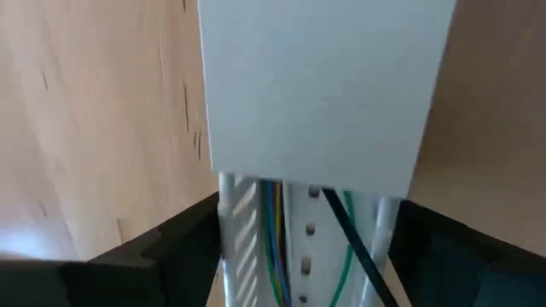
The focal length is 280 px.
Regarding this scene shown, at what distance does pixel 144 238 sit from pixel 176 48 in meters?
0.08

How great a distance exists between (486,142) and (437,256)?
5.9 centimetres

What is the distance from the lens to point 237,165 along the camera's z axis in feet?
0.24

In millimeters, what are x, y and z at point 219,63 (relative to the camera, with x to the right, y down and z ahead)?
(-13, -21, 64)

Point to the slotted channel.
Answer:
[247, 255]

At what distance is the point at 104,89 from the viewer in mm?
136

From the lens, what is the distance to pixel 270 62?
61 millimetres

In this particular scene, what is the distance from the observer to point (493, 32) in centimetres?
8.9

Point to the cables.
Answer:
[275, 255]

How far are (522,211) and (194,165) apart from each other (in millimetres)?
145

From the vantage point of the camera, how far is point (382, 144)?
0.210 feet

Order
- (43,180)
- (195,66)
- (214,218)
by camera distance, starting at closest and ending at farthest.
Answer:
(214,218) → (195,66) → (43,180)

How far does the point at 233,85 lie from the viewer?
0.07m

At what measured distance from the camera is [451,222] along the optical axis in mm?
77

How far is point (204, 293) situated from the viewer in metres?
0.08

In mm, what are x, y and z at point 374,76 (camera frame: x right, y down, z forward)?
(21, -17, 59)

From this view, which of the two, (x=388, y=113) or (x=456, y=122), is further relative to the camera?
(x=456, y=122)

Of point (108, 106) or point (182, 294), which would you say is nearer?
point (182, 294)
